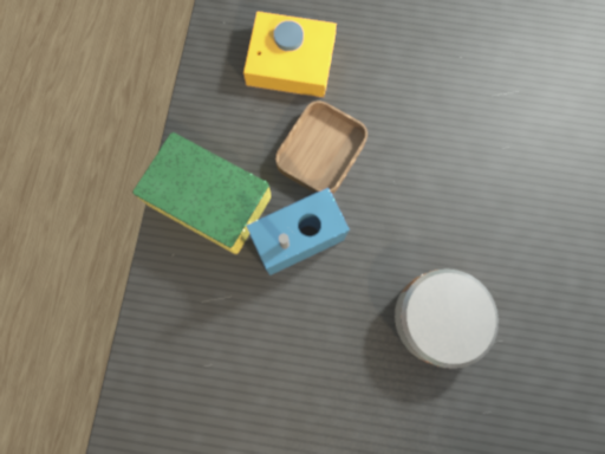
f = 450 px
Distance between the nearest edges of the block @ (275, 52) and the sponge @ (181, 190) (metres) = 0.09
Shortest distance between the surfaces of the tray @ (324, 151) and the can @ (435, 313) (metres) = 0.11
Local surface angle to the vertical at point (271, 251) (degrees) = 90
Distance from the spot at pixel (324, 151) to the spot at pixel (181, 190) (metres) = 0.15
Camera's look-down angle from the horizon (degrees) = 78
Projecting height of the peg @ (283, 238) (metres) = 0.03
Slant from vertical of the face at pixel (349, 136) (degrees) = 90
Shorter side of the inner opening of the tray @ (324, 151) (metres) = 0.06
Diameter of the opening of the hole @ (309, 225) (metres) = 0.02
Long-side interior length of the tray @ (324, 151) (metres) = 0.08
